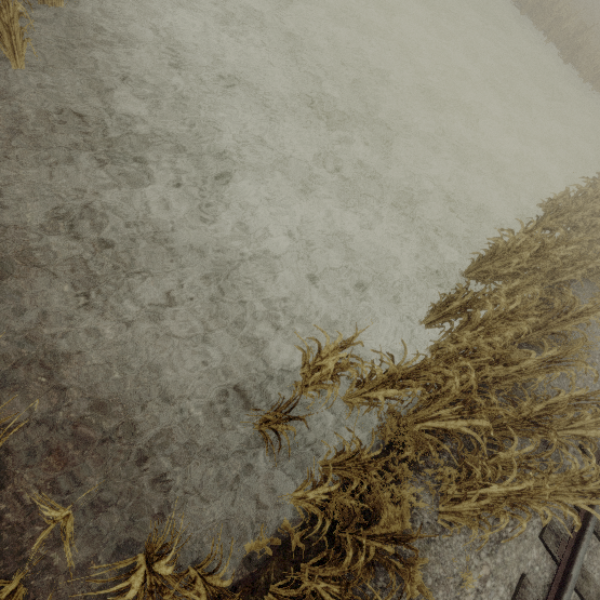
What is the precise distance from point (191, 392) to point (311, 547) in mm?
2432

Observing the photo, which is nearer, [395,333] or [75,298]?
[75,298]

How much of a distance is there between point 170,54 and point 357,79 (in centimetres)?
542

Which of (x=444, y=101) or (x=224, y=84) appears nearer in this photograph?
(x=224, y=84)

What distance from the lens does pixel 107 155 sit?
17.8 ft

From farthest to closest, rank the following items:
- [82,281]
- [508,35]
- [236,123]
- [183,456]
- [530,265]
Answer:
1. [508,35]
2. [530,265]
3. [236,123]
4. [82,281]
5. [183,456]

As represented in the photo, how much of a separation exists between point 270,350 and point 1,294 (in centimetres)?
341

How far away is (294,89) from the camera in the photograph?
329 inches

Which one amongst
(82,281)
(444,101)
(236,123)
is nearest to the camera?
(82,281)

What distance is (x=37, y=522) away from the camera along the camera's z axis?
136 inches

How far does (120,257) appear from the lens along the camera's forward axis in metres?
4.88

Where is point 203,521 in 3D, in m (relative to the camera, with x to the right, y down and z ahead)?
(-1.12, 2.59, 4.06)

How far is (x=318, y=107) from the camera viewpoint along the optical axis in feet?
27.9

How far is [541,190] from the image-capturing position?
12.6m

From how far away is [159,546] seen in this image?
3324mm

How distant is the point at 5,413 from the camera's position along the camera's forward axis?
12.1 ft

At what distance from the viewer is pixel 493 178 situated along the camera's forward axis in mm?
11259

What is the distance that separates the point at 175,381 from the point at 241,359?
0.95 metres

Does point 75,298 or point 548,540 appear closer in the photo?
point 75,298

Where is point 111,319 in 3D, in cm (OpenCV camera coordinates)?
(-245, 25, 451)

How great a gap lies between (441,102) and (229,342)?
38.6ft

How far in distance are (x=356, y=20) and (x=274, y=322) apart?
38.4ft

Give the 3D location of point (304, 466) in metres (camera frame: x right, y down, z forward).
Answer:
(0.06, 2.31, 4.82)
